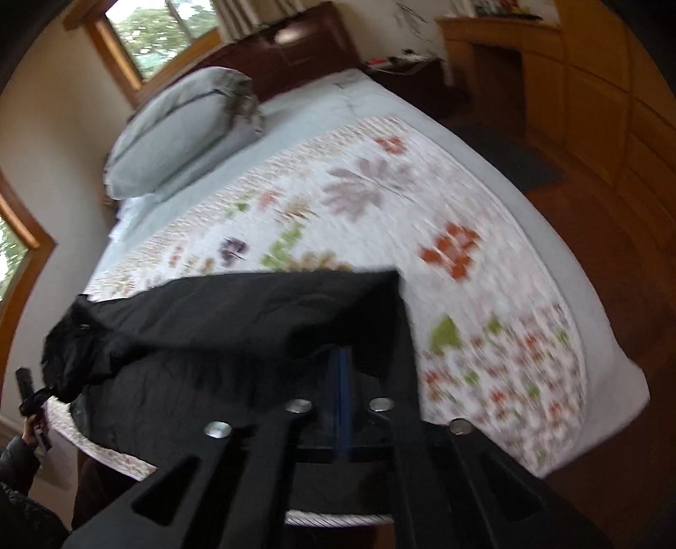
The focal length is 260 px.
The spot at pixel (282, 226) is at a depth of 417 mm.
Of the spot at pixel (513, 162) and the spot at pixel (365, 217), the one in front from the camera's view is the spot at pixel (365, 217).
The distance between the lens and the spot at pixel (447, 270) is 267 mm.
The depth of the spot at pixel (211, 145) is 819 mm.
From the lens, the spot at pixel (147, 286) is about 559 mm away.
In this image, the depth of the spot at pixel (136, 195) is roughly 872 mm.
